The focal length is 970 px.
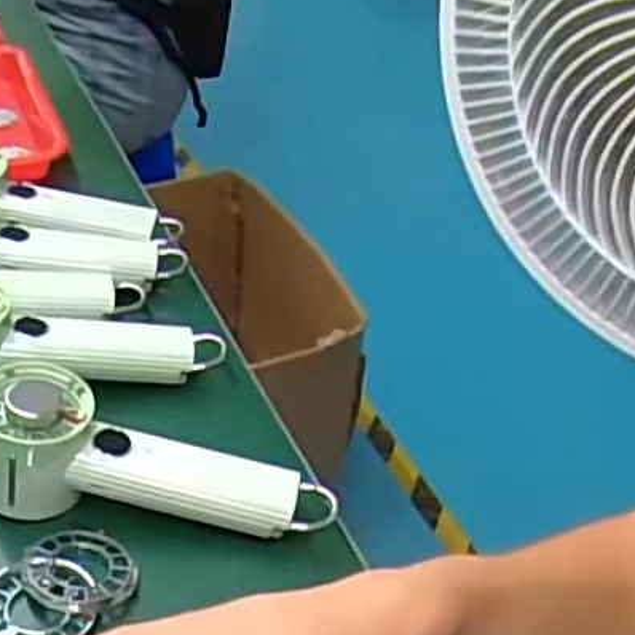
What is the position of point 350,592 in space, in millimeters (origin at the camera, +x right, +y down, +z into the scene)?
(9, 74, 260)

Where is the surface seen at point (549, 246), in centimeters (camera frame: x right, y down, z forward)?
(12.8, -3.7, 59.7)

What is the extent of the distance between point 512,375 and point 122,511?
56.50 inches

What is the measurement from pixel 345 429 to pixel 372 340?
0.50 metres

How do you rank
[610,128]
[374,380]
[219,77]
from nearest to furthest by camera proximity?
1. [610,128]
2. [219,77]
3. [374,380]

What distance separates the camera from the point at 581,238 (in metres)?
0.58

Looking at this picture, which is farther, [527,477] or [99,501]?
[527,477]

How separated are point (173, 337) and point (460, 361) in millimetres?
1275

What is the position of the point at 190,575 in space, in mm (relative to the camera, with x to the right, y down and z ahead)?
(-65, 134, 492)

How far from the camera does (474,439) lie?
1894 millimetres

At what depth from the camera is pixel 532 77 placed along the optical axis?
1.876ft

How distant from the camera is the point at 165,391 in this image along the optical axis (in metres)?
0.60

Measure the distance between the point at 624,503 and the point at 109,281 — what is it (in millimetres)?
1588

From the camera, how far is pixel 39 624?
443mm

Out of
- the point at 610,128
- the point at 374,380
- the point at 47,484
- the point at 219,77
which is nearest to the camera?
the point at 47,484

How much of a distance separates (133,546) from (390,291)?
1246 mm

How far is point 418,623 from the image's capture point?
0.25 meters

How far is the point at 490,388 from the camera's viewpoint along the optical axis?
1866mm

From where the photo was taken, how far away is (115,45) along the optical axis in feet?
4.66

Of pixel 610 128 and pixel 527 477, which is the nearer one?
pixel 610 128

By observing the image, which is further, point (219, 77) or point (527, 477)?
point (527, 477)

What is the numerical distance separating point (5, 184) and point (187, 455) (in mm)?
298

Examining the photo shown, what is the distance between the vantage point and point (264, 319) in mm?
1721
